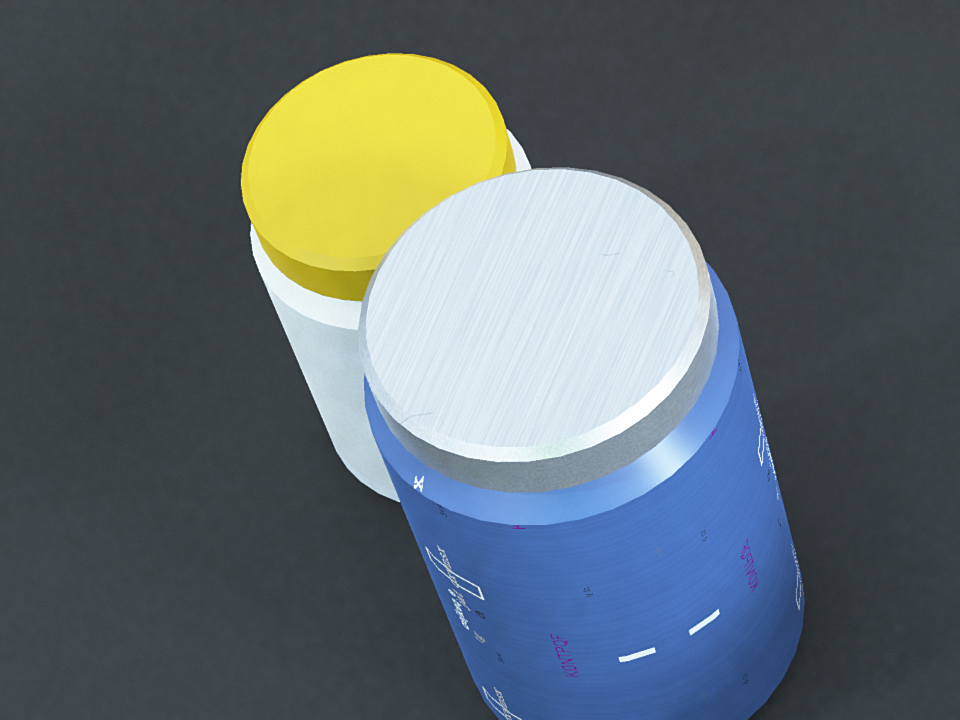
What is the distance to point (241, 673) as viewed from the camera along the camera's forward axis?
831mm

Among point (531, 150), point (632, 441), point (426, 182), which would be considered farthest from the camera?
point (531, 150)

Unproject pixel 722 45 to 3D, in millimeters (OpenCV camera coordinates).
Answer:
(60, -77, 906)

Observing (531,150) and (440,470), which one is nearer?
(440,470)

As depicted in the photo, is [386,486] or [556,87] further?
[556,87]

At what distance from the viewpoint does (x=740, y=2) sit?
91.2 centimetres

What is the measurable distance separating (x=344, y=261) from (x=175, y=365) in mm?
127

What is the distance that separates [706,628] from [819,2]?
0.693 ft

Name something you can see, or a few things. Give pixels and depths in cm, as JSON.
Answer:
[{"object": "jar", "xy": [582, 452], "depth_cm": 69.8}]

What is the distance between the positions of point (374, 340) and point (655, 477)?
0.200 feet

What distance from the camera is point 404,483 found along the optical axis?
72.5 centimetres

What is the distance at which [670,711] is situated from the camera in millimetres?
774

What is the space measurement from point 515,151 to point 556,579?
113mm

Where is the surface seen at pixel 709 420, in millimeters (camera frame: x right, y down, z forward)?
(44, 12, 715)

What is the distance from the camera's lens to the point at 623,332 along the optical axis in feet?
2.32

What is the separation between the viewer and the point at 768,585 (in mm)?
770

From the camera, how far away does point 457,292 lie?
2.367 feet

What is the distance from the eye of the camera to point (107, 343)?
0.89 m
